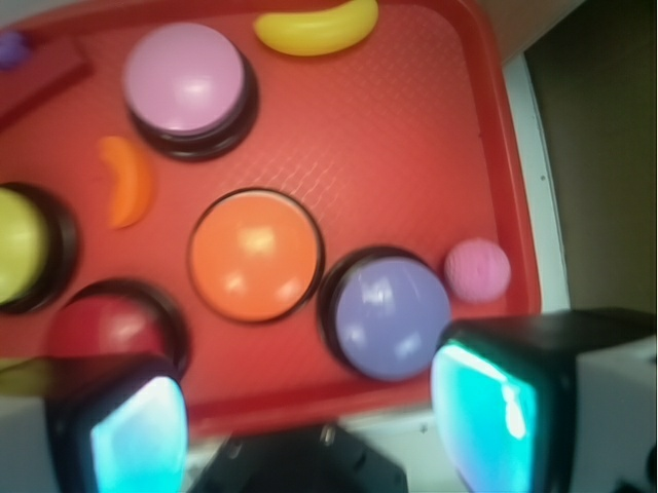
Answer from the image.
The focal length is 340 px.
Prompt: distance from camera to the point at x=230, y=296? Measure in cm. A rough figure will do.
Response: Roughly 19 centimeters.

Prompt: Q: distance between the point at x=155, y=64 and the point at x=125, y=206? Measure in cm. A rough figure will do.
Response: Looks like 9 centimeters.

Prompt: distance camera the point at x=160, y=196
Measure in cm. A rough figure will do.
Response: Depth: 22 centimeters.

